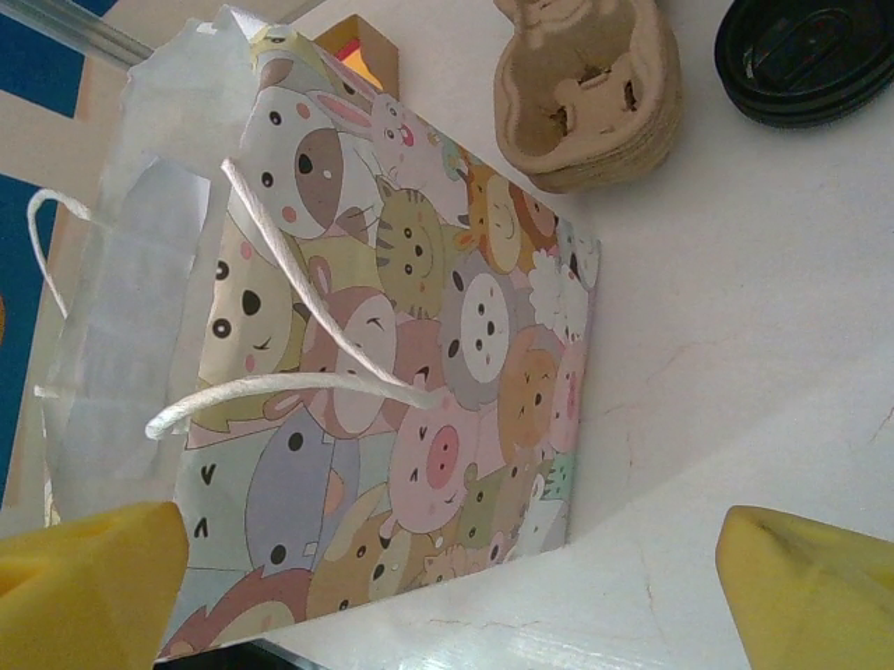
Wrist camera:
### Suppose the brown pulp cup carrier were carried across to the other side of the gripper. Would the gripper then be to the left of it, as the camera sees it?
no

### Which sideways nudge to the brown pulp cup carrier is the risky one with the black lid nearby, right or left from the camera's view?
right

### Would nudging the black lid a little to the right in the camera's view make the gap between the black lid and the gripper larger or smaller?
larger

